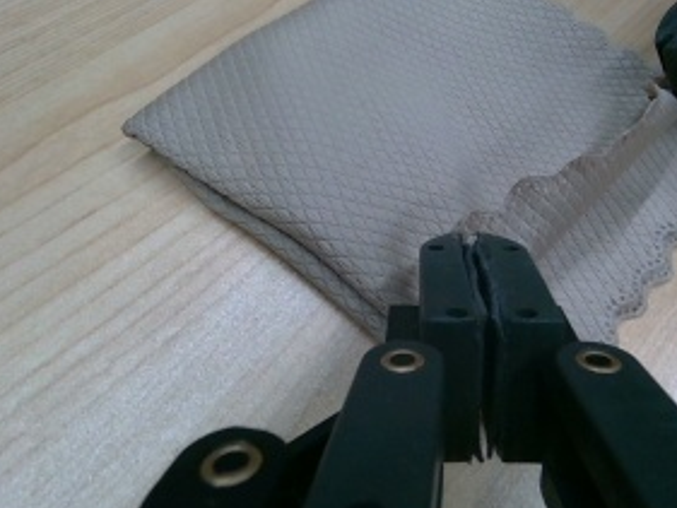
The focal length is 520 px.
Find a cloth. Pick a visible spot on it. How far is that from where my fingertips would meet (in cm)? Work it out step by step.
Where the fingertips would meet: pixel (461, 283), depth ≈ 11.4 cm
Cloth: pixel (430, 109), depth ≈ 13.8 cm
Ahead = object depth - fingertip depth = 13.8 - 11.4 = 2.4 cm
Right of the fingertips ≈ -0.6 cm
Down from the fingertips ≈ -4.4 cm
Straight-line distance = √(ahead² + right² + down²) = √(2.4² + (-0.6)² + (-4.4)²) = 5.0 cm
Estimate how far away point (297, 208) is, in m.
0.106
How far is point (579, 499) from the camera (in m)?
0.062
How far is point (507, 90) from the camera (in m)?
0.153
